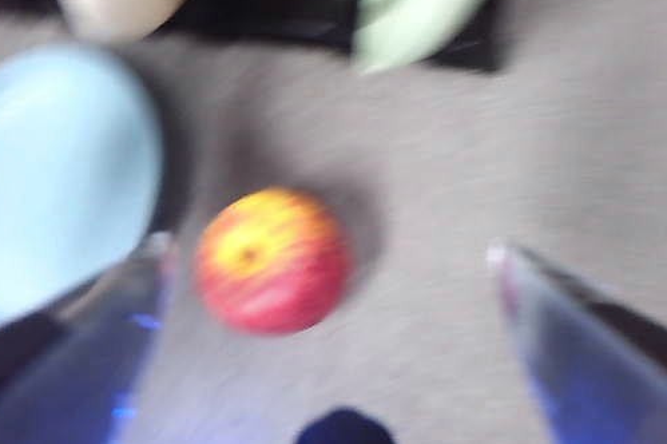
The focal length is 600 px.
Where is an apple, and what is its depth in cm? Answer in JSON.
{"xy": [273, 262], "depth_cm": 27.6}
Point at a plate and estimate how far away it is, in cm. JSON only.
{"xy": [32, 182], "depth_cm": 41.3}
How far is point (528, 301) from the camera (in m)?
0.107
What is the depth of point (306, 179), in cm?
35.4
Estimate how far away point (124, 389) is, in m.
0.096
